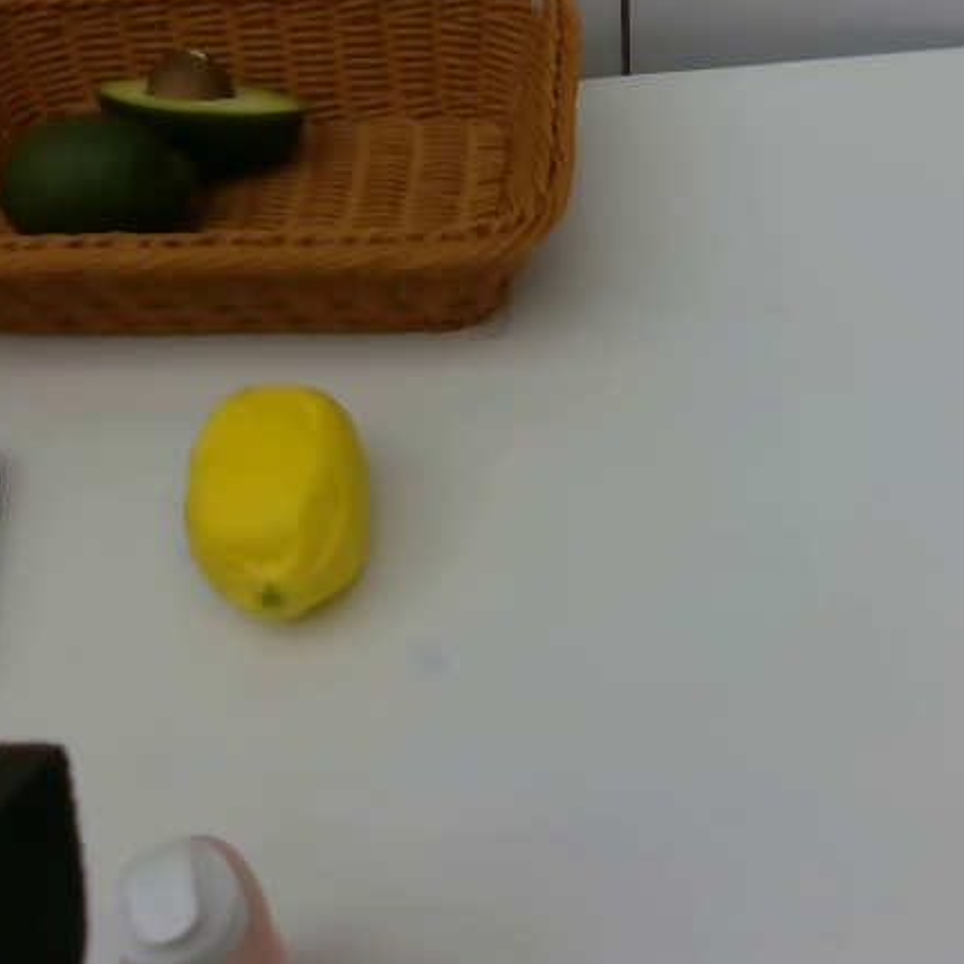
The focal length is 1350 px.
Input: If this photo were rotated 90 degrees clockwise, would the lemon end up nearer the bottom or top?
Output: top
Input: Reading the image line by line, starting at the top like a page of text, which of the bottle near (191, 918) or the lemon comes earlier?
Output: the lemon
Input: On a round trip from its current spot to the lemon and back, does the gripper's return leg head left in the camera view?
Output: no
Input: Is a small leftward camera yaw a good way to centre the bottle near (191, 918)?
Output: yes
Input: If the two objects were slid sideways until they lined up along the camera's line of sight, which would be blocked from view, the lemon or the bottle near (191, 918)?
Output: the lemon
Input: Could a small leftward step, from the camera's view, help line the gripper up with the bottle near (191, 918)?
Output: yes
